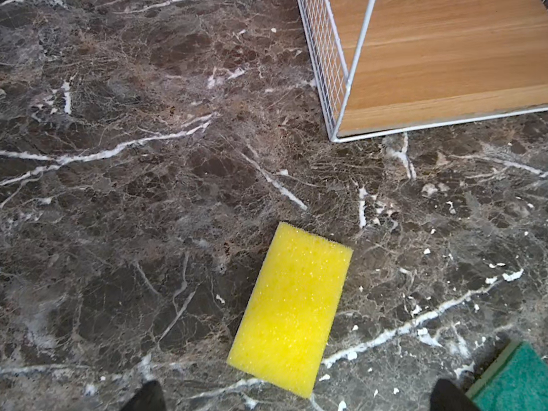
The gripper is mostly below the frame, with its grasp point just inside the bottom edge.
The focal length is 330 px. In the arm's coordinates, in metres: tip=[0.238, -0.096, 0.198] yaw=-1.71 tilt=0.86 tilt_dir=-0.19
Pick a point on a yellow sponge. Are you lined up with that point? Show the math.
Yellow sponge: pixel (291, 308)
Spot straight below the gripper: (279, 373)
Offset right in the picture ≈ 0.009 m
Offset up in the picture ≈ 0.044 m
Picture right, in the arm's axes = (cos(yaw), sin(yaw)) = (cos(-1.71), sin(-1.71)) = (-0.139, -0.990)
Picture up, in the arm's axes = (-sin(yaw), cos(yaw)) = (0.990, -0.139)
Move = offset right × picture right + offset up × picture up = 0.009 × (-0.139, -0.990) + 0.044 × (0.990, -0.139) = (0.042, -0.015) m
Goal = tip + move = (0.238, -0.096) + (0.042, -0.015) = (0.280, -0.111) m
Length of the move = √(0.042² + (-0.015)²) = 0.045 m
Lined up (within 0.02 m)? 0.045 ≥ 0.02, so no
